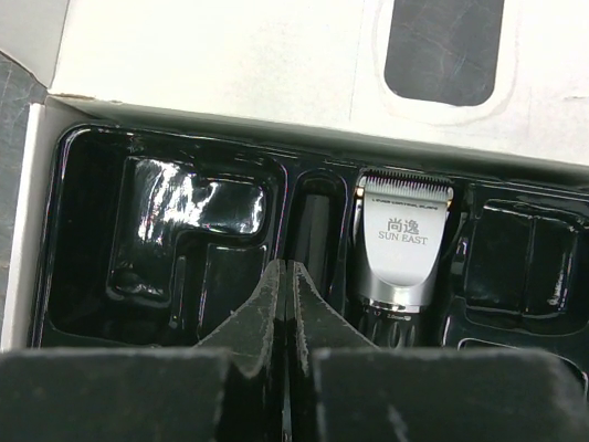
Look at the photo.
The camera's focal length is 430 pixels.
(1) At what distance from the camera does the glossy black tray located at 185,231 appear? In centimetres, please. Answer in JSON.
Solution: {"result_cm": 23.6}
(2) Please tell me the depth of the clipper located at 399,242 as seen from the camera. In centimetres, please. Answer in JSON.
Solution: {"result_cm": 19.5}
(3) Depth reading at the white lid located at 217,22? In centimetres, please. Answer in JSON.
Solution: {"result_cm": 18.1}
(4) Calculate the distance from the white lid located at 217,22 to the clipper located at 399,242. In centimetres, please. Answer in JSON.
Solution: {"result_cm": 12.4}
